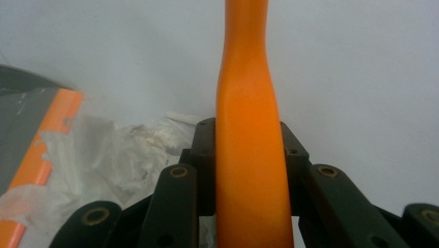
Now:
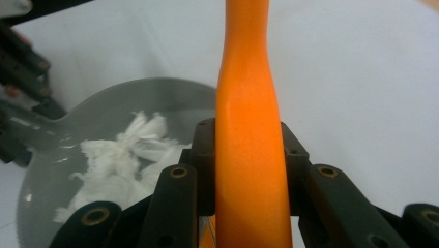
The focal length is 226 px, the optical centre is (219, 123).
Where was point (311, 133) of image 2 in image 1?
[151, 74]
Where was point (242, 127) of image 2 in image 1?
moved
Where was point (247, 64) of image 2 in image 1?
moved
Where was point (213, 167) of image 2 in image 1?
on the gripper
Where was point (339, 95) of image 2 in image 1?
[182, 26]
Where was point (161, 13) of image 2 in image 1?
out of view
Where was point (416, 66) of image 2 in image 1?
out of view
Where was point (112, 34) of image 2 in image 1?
out of view
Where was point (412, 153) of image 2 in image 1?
hidden
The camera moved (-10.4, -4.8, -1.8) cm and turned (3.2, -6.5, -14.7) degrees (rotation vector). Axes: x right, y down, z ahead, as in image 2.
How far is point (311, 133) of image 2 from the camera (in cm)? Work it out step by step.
Match in image 1: (151, 74)
Lens distortion: small
Without the rotation = (151, 74) rotated by (-3.2, 6.5, 14.7) degrees = (191, 76)
Parallax in x = 191 - 311 = -120 px
Pixels from centre = 191 - 219 = -28 px
Depth = (focal length · move right - pixels from centre · move ahead) / parallax = (226 · (-10.4) - (-28) · (-1.8)) / (-120) = (-2350.4 - 50.4) / (-120) = -2400.8 / (-120) = 20.0 cm
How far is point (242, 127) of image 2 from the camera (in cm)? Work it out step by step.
Match in image 1: it moved, so can't triangulate
Depth by eye ≈ 7.9 cm
